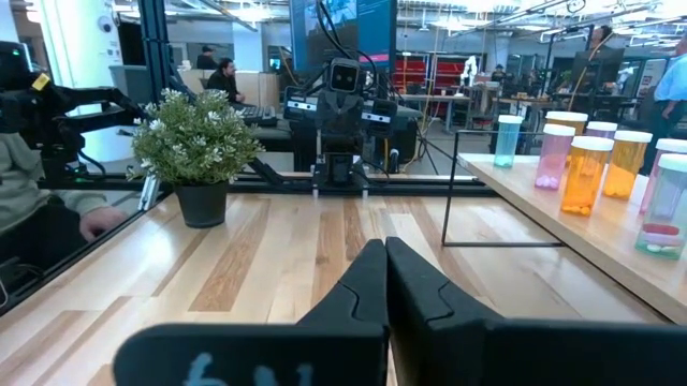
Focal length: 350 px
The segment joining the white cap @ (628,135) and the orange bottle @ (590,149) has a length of 0.085 meters.
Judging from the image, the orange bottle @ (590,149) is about 0.061 meters long.
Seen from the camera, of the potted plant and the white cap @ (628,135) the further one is the potted plant.
